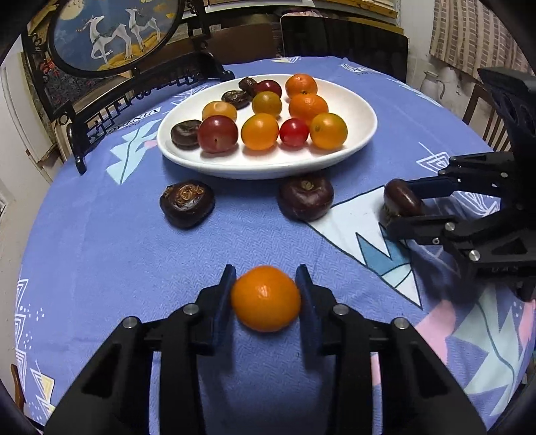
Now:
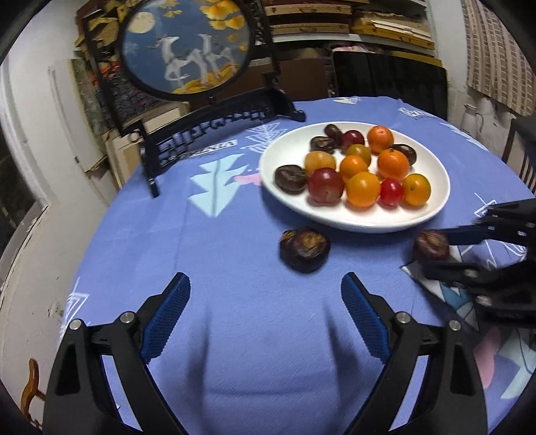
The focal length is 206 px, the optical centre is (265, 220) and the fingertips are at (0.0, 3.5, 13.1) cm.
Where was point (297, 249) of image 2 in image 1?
[172, 203]
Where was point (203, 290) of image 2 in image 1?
[96, 260]
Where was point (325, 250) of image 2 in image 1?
[204, 202]
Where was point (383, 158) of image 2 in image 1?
[294, 102]
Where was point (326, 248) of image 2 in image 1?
[206, 201]
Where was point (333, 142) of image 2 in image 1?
[246, 94]
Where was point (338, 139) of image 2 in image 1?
[251, 90]
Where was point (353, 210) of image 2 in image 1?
[250, 156]
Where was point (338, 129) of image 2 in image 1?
[253, 82]
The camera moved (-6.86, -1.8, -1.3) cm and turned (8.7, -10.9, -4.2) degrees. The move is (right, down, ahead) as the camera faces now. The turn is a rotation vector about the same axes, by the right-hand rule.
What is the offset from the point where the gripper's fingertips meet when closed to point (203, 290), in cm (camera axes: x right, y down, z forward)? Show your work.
Same point in image 1: (96, 260)
Lens distortion: too large to triangulate
Depth by eye ≈ 17.7 cm
Right of the camera ≈ -5.7 cm
Down from the camera ≈ 6.5 cm
Offset = (right, down, depth) - fingertips = (-5.7, 6.5, 17.7) - (0.0, 3.5, 13.1) = (-5.7, 3.0, 4.6) cm
Between the fingers? no
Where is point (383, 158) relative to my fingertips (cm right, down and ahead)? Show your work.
Same point in image 1: (294, 102)
Lens distortion: too large to triangulate
Depth by eye ≈ 21.5 cm
Right of the camera ≈ 14.5 cm
Down from the camera ≈ -7.6 cm
Offset = (right, down, depth) - fingertips = (14.5, -7.6, 21.5) - (0.0, 3.5, 13.1) = (14.5, -11.1, 8.4) cm
Between the fingers? no
